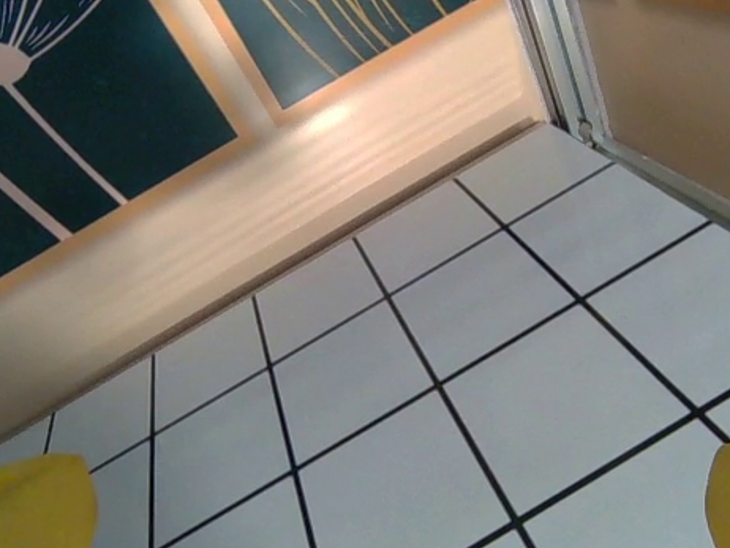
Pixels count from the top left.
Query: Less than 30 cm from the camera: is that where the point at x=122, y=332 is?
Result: no
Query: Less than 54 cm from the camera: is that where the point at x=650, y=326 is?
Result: yes
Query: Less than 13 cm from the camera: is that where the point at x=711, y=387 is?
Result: no
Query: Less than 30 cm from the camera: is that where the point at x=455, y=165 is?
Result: no
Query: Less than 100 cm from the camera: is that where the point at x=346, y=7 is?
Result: yes
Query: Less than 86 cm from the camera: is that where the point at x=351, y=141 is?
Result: yes
